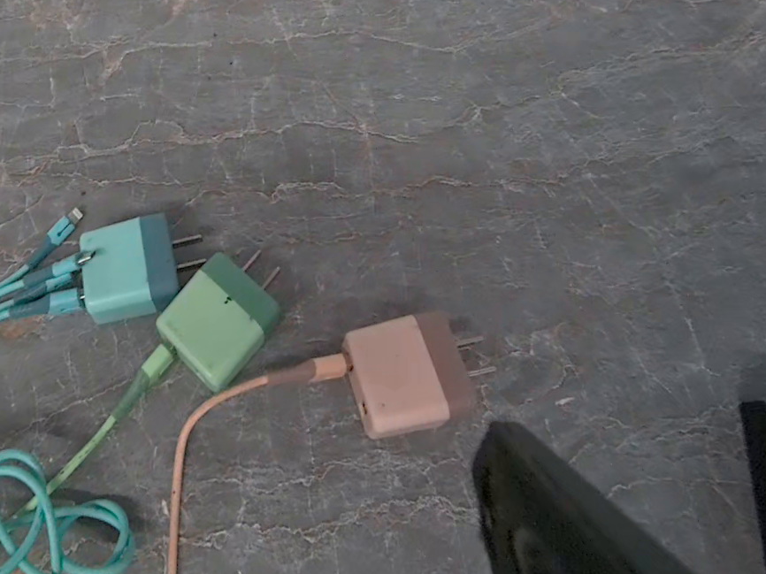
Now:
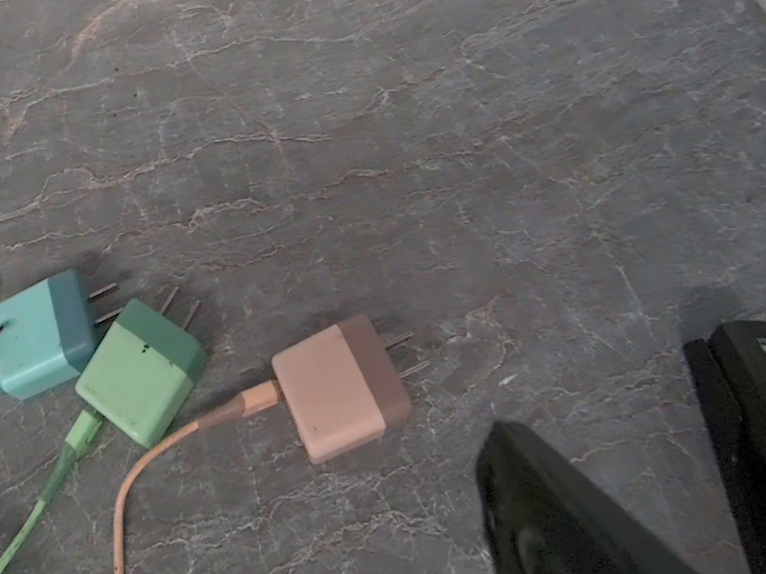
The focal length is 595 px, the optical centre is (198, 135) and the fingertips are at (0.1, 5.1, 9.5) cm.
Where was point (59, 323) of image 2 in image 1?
[147, 260]
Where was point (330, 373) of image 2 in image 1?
[401, 359]
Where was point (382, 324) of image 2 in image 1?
[455, 324]
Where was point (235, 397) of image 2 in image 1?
[305, 362]
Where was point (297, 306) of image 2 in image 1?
[369, 292]
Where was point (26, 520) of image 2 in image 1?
[96, 432]
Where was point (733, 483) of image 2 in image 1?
out of view
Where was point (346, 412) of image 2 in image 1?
[412, 397]
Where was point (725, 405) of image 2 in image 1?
out of view
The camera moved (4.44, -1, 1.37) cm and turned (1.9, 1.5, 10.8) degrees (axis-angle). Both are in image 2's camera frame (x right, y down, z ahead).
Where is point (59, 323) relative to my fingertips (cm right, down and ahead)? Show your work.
Same point in image 1: (147, 260)
Lens distortion: small
Without the rotation = (147, 260) rotated by (-1.9, -1.5, -10.8) degrees = (157, 290)
Parallax in x = 157 − 59 = 98 px
Pixels from centre = 157 − 198 = -41 px
Depth = (focal length × move right − pixels from centre × move ahead) ÷ parallax = (595 × 4.44 − (-41) × 1.37) ÷ 98 = (2641.8 − (-56.17)) ÷ 98 = 2697.97 ÷ 98 = 27.5 cm
Right of the camera ≈ -6.4 cm
Down from the camera ≈ 8.1 cm
Offset = (right, down, depth) − fingertips = (-6.4, 8.1, 27.5) − (0.1, 5.1, 9.5) = (-6.5, 3.0, 18.0) cm
If I closed now, would that point be between the fingertips? no
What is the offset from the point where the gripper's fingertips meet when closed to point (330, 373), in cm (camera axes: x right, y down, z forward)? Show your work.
Same point in image 1: (401, 359)
Lens distortion: small
Without the rotation = (401, 359) rotated by (-1.9, -1.5, -10.8) degrees = (426, 339)
Parallax in x = 426 − 330 = 96 px
Pixels from centre = 426 − 198 = 228 px
Depth = (focal length × move right − pixels from centre × move ahead) ÷ parallax = (595 × 4.44 − 228 × 1.37) ÷ 96 = (2641.8 − 312.36) ÷ 96 = 2329.44 ÷ 96 = 24.3 cm
Right of the camera ≈ 5.4 cm
Down from the camera ≈ 9.1 cm
Offset = (right, down, depth) − fingertips = (5.4, 9.1, 24.3) − (0.1, 5.1, 9.5) = (5.3, 4.0, 14.8) cm
If I closed now, would that point be between the fingertips? no
